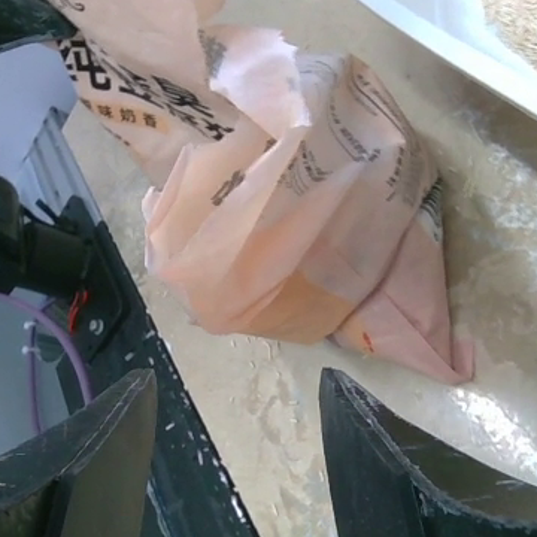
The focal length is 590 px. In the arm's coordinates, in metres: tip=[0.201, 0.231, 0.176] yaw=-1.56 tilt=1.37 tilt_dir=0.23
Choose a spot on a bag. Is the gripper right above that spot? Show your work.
Bag: pixel (293, 212)
Spot straight below the gripper: (509, 454)
Gap right in the picture: about -0.011 m
Gap up in the picture: about 0.072 m
Picture right, in the arm's axes = (cos(yaw), sin(yaw)) = (cos(-1.56), sin(-1.56)) = (0.011, -1.000)
Picture up, in the arm's axes = (-sin(yaw), cos(yaw)) = (1.000, 0.011)
Move = gap right * picture right + gap up * picture up = -0.011 * (0.011, -1.000) + 0.072 * (1.000, 0.011) = (0.072, 0.012) m
New position = tip + move = (0.201, 0.231) + (0.072, 0.012) = (0.273, 0.243) m
Length of the move = sqrt(0.072^2 + 0.012^2) = 0.073 m
Lined up (within 0.02 m)? 0.073 >= 0.02, so no
